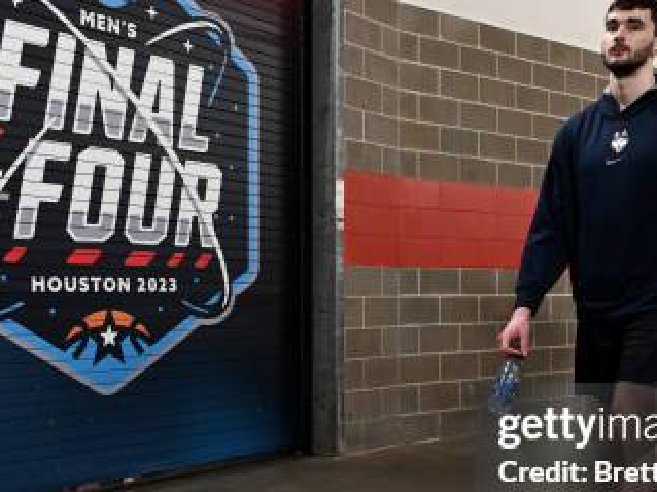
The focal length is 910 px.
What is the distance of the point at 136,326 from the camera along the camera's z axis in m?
4.14

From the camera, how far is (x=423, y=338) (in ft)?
17.2

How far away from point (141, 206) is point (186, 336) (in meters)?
0.65

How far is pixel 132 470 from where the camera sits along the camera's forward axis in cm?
411

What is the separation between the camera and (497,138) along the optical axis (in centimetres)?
573

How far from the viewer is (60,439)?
3.86 metres

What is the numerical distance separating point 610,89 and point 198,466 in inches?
112

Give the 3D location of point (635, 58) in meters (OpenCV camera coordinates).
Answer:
(0.78, -0.48, 2.32)

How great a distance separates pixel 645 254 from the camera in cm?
221

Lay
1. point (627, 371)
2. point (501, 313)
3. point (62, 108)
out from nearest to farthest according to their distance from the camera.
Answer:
point (627, 371), point (62, 108), point (501, 313)

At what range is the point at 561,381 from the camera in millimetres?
5996

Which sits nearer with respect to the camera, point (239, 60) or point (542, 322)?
point (239, 60)

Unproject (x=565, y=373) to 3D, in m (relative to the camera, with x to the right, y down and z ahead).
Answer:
(1.59, 0.86, 6.03)

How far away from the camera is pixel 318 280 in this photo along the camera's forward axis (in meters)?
4.86

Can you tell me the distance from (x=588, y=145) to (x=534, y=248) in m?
0.31

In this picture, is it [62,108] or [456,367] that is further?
[456,367]

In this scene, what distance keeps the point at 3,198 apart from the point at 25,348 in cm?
61

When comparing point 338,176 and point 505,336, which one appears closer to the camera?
point 505,336

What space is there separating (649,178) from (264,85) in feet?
9.65

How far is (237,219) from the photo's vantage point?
464 centimetres

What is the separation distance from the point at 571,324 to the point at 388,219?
1783mm

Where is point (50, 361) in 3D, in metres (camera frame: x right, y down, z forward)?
(-1.16, 0.48, 3.82)

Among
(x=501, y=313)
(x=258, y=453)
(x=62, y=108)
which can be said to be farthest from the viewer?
(x=501, y=313)
